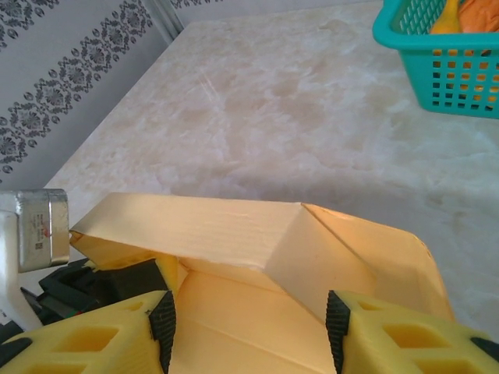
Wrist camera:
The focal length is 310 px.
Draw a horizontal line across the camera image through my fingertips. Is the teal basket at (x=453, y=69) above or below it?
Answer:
Above.
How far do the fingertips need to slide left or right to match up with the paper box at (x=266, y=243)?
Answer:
0.006 m to the right.
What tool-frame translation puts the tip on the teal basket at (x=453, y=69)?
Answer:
0.166 m to the right; 0.053 m up; 0.195 m forward.
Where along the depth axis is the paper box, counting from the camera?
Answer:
0.115 m.
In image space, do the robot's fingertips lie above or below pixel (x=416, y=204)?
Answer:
Below.
